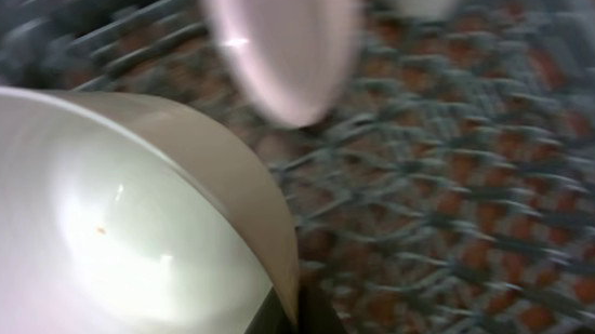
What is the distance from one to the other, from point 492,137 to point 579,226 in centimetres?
12.1

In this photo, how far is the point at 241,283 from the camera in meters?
0.128

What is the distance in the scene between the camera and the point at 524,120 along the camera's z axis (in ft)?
1.168

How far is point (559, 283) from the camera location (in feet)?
1.111

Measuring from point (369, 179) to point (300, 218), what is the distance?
78 millimetres

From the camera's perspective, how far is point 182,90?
354 mm

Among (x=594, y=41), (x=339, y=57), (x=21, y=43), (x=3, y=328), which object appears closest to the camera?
(x=3, y=328)

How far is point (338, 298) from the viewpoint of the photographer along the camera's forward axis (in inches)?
13.08

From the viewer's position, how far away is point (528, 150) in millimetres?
353

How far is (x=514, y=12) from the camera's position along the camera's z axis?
0.365 meters

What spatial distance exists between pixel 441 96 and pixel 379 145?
0.270ft

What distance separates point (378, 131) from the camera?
34.9cm

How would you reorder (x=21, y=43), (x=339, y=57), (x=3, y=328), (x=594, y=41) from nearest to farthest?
1. (x=3, y=328)
2. (x=339, y=57)
3. (x=21, y=43)
4. (x=594, y=41)

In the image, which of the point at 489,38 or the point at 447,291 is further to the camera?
the point at 489,38

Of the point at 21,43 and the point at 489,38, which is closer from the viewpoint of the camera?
the point at 21,43

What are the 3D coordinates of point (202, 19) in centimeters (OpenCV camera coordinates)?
(-9.7, -15.1, 35.9)

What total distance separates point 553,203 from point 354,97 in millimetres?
224

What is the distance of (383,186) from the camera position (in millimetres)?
344

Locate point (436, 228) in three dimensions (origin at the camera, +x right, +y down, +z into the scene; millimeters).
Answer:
(135, 60, 341)

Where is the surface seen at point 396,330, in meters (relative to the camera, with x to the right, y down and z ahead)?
(0.095, 0.156, 0.332)

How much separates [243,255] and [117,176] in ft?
0.175

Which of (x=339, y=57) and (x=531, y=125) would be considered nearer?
(x=339, y=57)

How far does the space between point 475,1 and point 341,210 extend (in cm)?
25.9
